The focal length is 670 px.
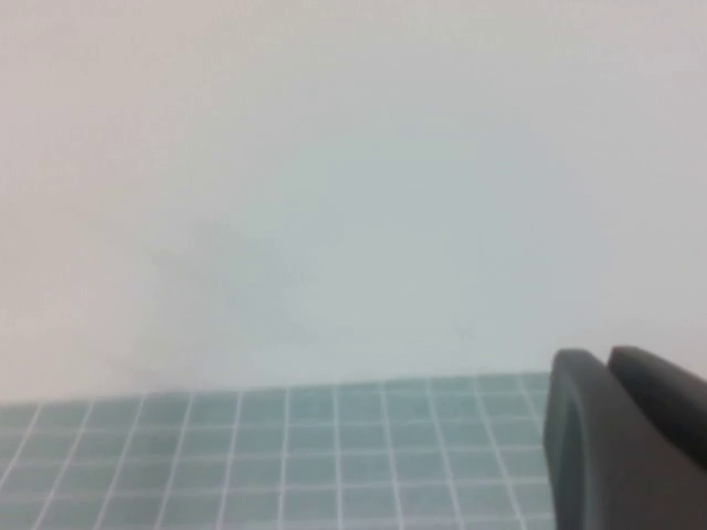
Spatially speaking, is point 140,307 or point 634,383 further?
point 140,307

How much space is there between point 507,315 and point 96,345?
0.338 meters

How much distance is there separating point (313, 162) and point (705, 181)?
302 mm

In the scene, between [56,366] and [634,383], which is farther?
[56,366]

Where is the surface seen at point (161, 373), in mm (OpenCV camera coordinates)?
(-152, 85, 559)

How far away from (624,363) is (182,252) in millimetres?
444

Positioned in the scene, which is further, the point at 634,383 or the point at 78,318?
the point at 78,318

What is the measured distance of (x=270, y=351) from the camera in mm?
558

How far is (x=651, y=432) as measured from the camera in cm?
8.7

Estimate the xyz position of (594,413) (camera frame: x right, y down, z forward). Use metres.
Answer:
(0.034, 0.019, 0.091)

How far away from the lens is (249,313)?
542mm

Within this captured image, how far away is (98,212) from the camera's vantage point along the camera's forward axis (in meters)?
0.498

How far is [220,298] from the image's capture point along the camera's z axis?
53.5 centimetres

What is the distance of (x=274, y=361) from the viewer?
22.12 inches

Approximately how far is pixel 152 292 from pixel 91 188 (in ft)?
0.304

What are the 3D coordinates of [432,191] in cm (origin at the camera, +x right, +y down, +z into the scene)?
(6.7, -6.2, 50.8)

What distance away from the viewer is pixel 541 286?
1.798 ft

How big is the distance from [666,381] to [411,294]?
0.446m

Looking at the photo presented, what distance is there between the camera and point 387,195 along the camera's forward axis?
1.662 feet

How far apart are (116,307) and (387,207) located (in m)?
0.229

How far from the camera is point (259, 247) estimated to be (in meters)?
0.519
